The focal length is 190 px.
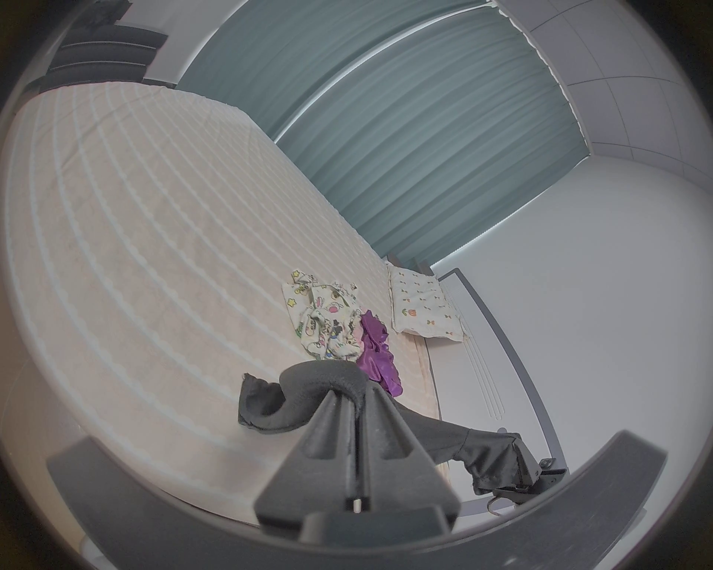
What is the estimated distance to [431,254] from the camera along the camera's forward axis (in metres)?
1.760

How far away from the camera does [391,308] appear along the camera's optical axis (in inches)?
41.70

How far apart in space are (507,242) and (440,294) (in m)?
0.716

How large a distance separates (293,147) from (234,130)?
73.8 cm

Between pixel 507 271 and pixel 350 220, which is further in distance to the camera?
pixel 350 220

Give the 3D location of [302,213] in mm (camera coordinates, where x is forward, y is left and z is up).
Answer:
(831, 245, 324)

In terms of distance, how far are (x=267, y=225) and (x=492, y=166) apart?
1791mm

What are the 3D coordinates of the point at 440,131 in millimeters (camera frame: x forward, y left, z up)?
(1188, -665, 1206)

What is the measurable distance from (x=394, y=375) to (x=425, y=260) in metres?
1.451

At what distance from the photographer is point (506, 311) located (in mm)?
898

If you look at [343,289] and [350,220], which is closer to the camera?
[343,289]

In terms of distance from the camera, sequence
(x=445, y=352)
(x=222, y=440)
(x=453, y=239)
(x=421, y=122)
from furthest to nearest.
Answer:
(x=453, y=239) → (x=421, y=122) → (x=445, y=352) → (x=222, y=440)

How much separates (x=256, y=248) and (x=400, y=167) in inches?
54.56

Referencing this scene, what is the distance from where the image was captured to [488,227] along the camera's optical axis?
1.538 metres

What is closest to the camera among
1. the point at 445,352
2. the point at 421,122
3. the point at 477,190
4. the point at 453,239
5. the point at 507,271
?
the point at 445,352

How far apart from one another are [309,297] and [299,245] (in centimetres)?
24.0

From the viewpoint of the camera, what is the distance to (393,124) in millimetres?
1208

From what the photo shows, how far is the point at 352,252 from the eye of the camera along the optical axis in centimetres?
107.3

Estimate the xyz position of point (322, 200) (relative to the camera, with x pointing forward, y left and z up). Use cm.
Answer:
(117.9, 21.8, 54.7)

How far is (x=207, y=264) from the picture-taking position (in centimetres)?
34.3

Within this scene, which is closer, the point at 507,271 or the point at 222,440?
the point at 222,440

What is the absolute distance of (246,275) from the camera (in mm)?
416

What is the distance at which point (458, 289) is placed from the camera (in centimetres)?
127.3
